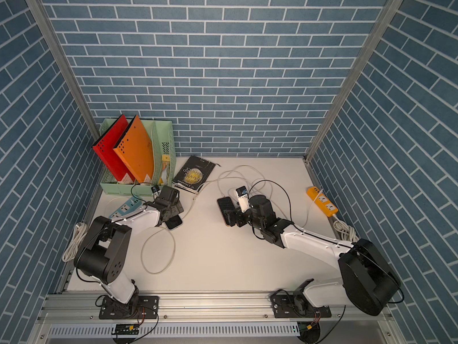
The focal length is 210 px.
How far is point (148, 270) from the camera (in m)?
0.839
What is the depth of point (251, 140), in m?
1.183
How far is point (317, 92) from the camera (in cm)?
97.2
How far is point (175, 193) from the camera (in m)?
0.785
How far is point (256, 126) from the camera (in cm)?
110.8
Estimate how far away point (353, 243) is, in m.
0.479
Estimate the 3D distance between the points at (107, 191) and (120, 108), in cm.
41.4
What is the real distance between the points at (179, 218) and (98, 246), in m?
0.503
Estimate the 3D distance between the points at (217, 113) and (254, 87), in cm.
20.7
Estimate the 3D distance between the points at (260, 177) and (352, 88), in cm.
56.7
